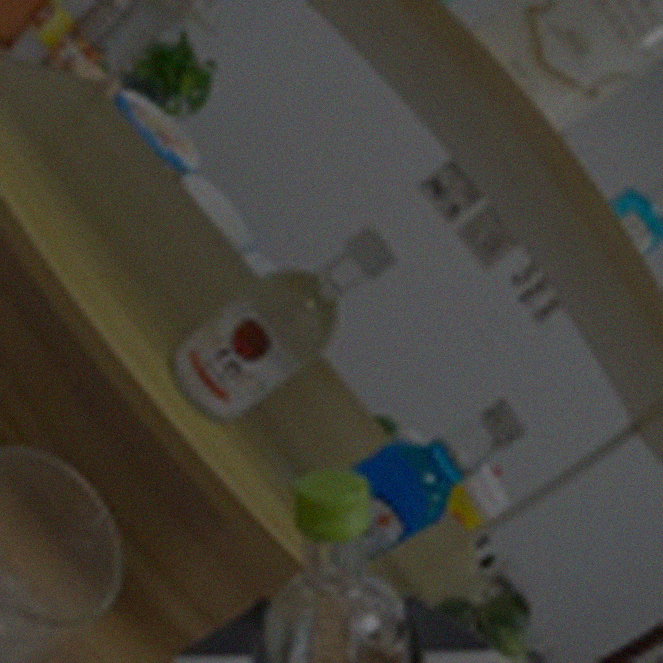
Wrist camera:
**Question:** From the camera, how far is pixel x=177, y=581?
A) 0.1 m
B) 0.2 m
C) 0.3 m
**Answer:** C

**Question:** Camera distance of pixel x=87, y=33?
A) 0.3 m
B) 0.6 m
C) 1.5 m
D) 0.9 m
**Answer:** B

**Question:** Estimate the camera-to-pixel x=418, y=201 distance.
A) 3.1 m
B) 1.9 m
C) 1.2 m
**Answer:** B

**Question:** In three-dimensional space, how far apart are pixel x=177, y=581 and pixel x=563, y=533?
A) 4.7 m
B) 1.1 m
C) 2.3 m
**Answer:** C

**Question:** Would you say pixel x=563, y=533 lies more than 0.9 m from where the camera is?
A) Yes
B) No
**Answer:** A

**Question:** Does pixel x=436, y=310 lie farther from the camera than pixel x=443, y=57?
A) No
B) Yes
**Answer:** B

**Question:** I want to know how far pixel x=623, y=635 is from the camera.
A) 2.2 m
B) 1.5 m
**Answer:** A

